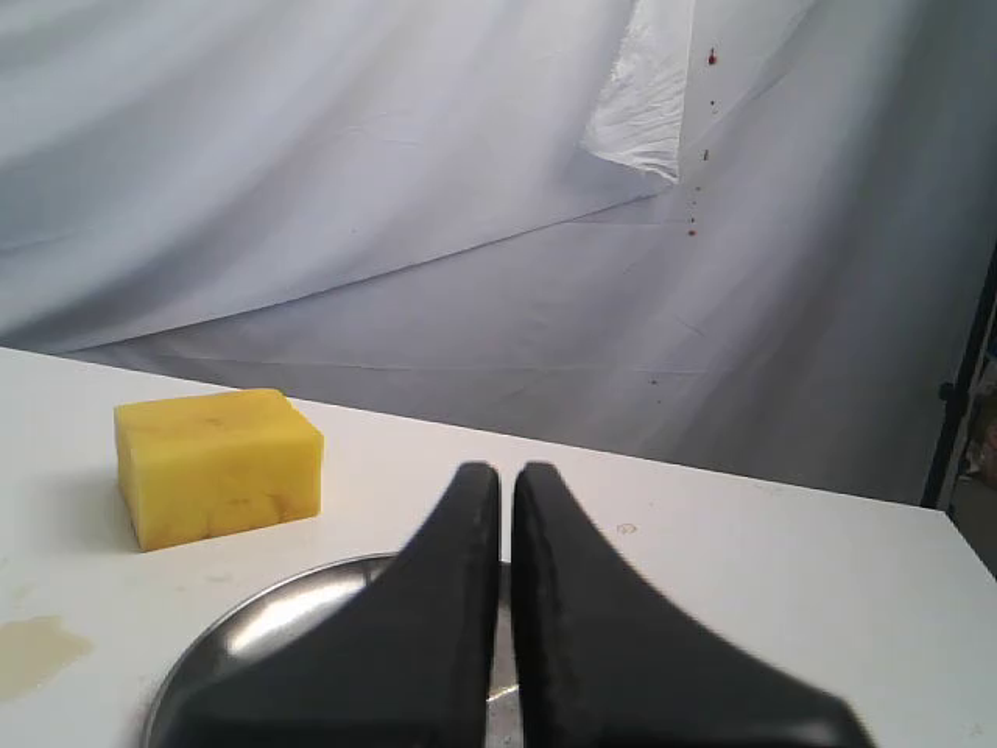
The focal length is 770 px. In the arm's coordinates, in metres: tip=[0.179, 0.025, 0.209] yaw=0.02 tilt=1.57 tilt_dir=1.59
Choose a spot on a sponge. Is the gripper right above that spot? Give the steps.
Sponge: at (220, 465)
Where the gripper would land: below the picture
Gap right in the picture ≈ -0.158 m
Gap up in the picture ≈ 0.348 m
Picture right, in the arm's axes = (cos(yaw), sin(yaw)) = (cos(0.02), sin(0.02)) = (1.000, 0.020)
Picture up, in the arm's axes = (-sin(yaw), cos(yaw)) = (-0.020, 1.000)
Move = gap right × picture right + gap up × picture up = -0.158 × (1.000, 0.020) + 0.348 × (-0.020, 1.000) = (-0.165, 0.345) m
New position = tip + move = (0.179, 0.025) + (-0.165, 0.345) = (0.014, 0.370) m
Distance to move = √((-0.165)² + 0.345²) = 0.382 m
Lined up (within 0.02 m)? 0.382 ≥ 0.02, so no
